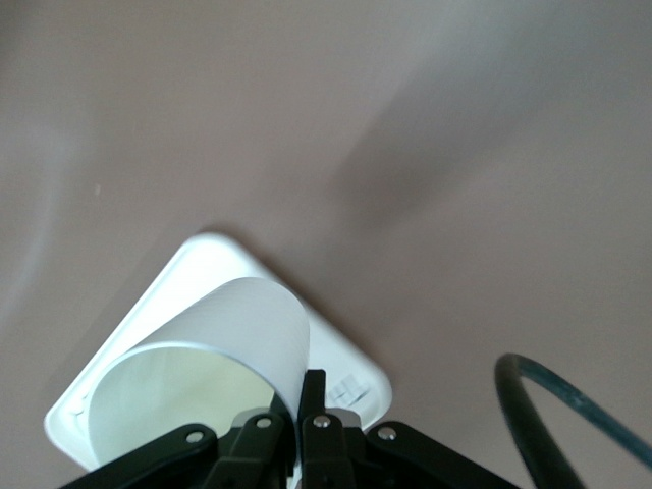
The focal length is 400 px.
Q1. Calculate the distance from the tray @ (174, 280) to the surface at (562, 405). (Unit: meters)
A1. 0.341 m

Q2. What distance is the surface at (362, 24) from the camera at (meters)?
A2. 0.262 m

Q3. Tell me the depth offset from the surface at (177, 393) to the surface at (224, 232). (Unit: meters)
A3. 0.132 m

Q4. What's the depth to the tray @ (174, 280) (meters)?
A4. 0.334 m

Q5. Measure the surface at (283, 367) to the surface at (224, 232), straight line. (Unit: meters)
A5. 0.197 m

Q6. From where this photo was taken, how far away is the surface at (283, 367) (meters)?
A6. 0.143 m

